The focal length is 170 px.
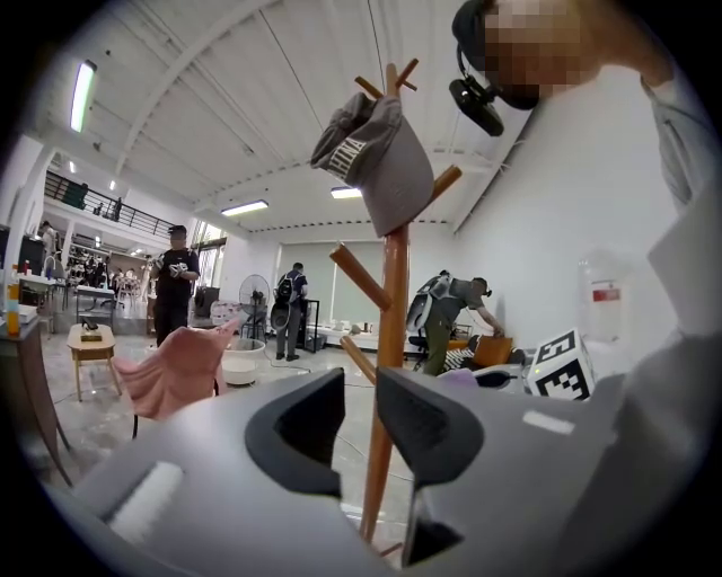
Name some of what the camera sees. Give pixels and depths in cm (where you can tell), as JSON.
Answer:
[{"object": "grey cap", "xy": [378, 159], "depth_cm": 16.6}, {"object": "pink chair", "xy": [170, 373]}, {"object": "pole", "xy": [389, 339], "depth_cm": 19.2}]

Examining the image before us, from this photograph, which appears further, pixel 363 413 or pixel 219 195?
pixel 219 195

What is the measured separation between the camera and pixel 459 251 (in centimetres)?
316.0

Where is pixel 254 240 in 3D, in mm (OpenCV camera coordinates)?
(-3158, -1300, 4300)

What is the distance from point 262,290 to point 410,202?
3479mm

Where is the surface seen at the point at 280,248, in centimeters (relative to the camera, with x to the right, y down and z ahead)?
(-225.9, -100.4, 423.4)

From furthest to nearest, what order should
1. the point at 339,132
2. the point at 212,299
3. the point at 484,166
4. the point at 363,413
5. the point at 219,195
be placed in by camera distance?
the point at 212,299
the point at 219,195
the point at 484,166
the point at 363,413
the point at 339,132

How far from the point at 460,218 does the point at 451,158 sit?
1.450 metres

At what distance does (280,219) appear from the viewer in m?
3.619

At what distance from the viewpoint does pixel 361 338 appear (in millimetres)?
3396

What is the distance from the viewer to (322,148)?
190mm

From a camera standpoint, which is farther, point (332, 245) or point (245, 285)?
point (332, 245)

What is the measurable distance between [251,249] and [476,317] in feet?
18.227

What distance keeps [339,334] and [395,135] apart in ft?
11.919

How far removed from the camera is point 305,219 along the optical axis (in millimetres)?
3675

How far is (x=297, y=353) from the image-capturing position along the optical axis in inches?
111.27

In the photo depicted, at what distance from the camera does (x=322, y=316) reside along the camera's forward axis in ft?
12.629

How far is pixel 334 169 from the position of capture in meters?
0.183
